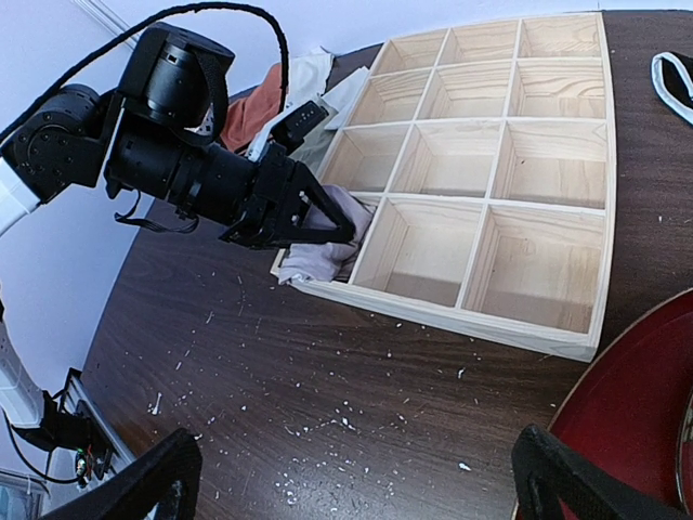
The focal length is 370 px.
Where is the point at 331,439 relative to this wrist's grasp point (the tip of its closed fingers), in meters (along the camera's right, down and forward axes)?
(-0.018, 0.094, 0.184)

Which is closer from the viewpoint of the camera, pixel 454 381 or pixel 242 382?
pixel 454 381

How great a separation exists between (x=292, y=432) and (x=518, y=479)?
25.0 cm

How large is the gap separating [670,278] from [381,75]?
1.142 feet

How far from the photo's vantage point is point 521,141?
0.929ft

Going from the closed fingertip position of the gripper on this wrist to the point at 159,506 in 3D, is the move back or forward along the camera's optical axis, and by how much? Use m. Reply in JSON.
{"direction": "back", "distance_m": 0.017}

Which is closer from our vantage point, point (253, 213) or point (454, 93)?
point (253, 213)

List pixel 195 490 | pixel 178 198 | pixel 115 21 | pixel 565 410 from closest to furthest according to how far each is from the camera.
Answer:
pixel 195 490, pixel 565 410, pixel 178 198, pixel 115 21

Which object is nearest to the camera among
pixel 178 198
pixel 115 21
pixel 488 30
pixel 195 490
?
pixel 195 490

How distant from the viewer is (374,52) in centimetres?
52.5

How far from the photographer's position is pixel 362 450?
0.26 meters

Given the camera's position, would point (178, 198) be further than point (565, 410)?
Yes

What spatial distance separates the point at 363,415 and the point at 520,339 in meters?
0.14

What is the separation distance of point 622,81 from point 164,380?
25.24 inches

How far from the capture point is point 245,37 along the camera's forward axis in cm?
60.3

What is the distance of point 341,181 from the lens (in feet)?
1.22

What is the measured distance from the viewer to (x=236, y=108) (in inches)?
24.18

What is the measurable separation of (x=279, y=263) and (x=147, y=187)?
13.1 centimetres

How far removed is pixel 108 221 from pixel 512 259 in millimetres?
757

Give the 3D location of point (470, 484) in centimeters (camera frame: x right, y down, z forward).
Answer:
(8.0, 15.3, 20.7)

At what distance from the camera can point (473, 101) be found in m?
0.35

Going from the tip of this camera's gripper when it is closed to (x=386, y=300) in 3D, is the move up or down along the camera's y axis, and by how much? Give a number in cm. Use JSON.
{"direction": "up", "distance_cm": 2.5}

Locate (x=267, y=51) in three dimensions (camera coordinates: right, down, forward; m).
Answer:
(-0.162, -0.400, 0.626)

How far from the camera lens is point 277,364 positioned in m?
0.34

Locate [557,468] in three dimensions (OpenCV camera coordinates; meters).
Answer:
(0.049, 0.050, 0.068)

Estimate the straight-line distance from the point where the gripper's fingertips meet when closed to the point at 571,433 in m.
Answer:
0.17

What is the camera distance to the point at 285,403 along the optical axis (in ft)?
1.03
